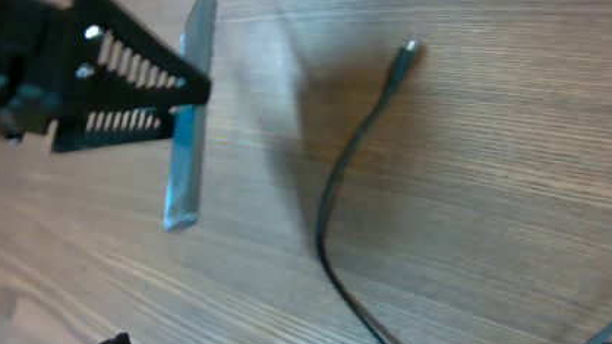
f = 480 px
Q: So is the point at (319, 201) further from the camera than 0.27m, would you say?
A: Yes.
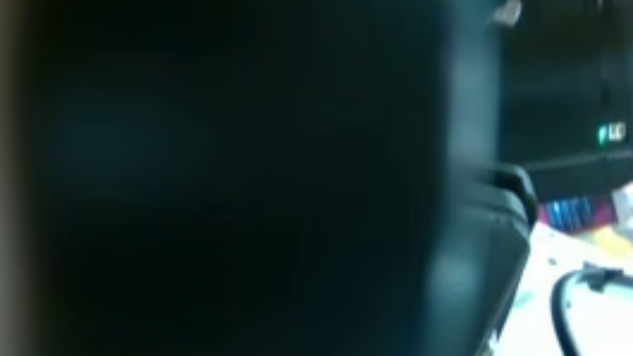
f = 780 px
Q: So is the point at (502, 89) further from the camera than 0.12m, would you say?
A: Yes.
